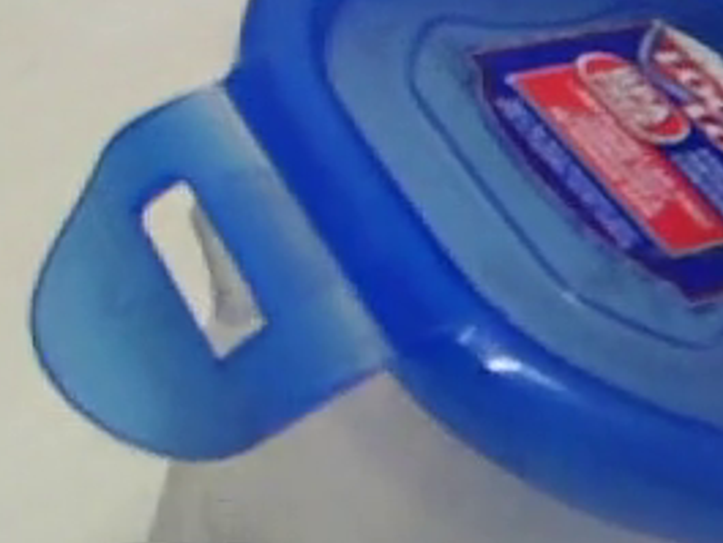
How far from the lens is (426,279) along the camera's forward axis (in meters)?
0.117

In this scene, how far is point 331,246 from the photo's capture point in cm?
11.9

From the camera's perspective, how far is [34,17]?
439 millimetres

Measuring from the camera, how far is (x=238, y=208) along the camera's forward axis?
0.120 meters

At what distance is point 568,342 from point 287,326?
24mm

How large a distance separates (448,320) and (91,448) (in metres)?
0.221

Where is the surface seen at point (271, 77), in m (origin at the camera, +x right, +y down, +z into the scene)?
(-0.009, -0.018, 0.128)

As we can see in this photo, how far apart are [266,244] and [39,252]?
25.6 centimetres

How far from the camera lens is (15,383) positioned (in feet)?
1.075

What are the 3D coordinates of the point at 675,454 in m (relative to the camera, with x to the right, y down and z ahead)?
(0.026, 0.015, 0.115)

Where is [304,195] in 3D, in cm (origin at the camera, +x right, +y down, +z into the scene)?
(-0.5, -0.7, 12.1)

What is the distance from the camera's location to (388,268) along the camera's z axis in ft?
0.386

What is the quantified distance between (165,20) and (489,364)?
0.364m

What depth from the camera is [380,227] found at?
12.0 centimetres

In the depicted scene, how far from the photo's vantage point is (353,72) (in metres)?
0.137

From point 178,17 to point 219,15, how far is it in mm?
16

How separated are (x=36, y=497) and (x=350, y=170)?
207 mm

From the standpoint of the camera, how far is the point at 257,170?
0.122m

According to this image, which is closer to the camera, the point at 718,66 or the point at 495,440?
the point at 495,440
